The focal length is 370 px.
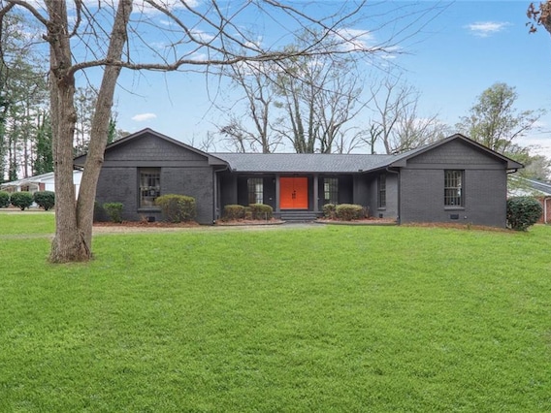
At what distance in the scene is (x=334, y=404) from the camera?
315 centimetres

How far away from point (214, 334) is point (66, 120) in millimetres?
5390

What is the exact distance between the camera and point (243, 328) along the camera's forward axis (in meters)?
4.55

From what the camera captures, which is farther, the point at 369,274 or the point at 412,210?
the point at 412,210

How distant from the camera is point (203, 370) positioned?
3.62 meters

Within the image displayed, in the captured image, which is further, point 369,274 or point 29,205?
point 29,205

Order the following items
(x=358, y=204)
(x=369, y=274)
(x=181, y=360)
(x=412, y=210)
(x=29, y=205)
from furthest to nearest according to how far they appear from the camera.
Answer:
1. (x=29, y=205)
2. (x=358, y=204)
3. (x=412, y=210)
4. (x=369, y=274)
5. (x=181, y=360)

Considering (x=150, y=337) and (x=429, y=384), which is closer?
(x=429, y=384)

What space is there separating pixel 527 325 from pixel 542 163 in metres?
40.3

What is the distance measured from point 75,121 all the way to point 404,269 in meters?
7.07

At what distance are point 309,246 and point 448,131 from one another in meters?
30.2

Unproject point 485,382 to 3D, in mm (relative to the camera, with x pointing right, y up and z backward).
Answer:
(1973, -1654, -3494)

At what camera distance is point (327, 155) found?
22.1 metres

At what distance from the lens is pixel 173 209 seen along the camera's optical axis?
14568 mm

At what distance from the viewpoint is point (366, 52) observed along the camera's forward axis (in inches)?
166

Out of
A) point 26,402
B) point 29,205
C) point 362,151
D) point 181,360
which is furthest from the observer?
point 362,151

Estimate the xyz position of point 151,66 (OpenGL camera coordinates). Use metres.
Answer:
(-1.65, 1.87, -4.99)

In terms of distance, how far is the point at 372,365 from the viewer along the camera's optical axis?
3.74m

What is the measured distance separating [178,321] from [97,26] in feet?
13.7

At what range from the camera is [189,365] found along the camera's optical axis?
12.2ft

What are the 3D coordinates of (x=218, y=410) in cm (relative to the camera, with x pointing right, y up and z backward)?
(-47, -168, -307)

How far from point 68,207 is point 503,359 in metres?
7.36

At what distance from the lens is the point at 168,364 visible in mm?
3732
